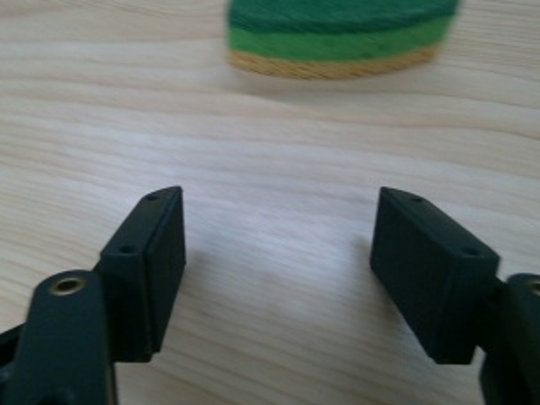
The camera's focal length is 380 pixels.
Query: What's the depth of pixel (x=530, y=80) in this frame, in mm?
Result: Its depth is about 148 mm.
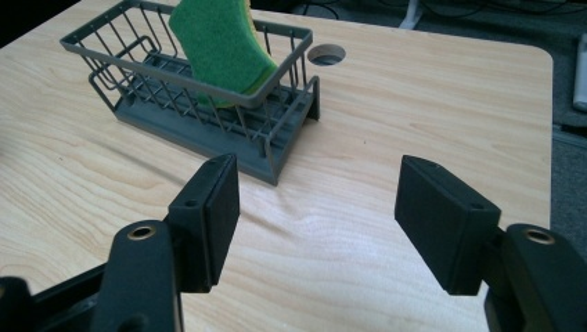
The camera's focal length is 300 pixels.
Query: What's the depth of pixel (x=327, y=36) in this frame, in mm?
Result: Its depth is about 418 mm.
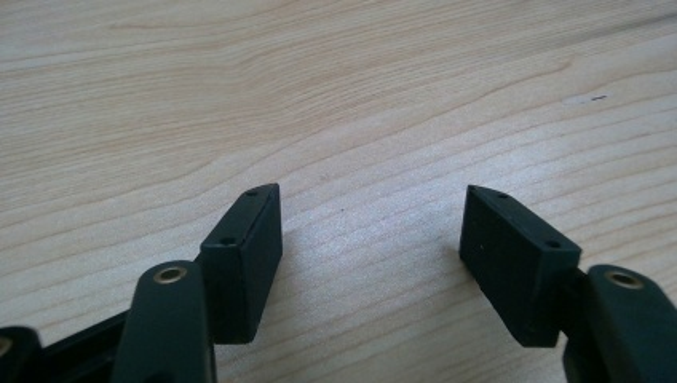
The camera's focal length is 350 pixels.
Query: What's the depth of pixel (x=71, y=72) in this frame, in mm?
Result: Its depth is about 148 mm.
